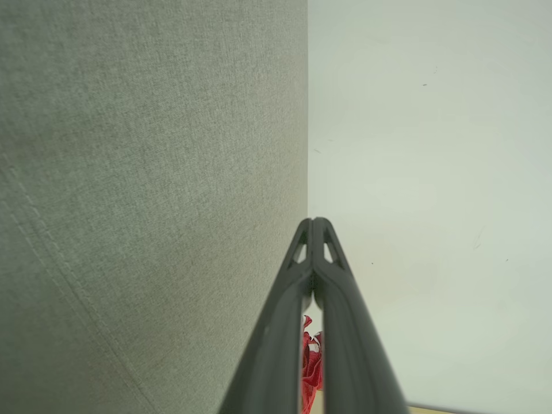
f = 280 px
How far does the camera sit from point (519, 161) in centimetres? 41.6
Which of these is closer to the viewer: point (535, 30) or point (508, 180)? point (535, 30)
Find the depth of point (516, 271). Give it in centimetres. 49.8
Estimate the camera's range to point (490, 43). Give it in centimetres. 36.4
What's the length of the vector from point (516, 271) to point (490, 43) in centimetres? 42.3
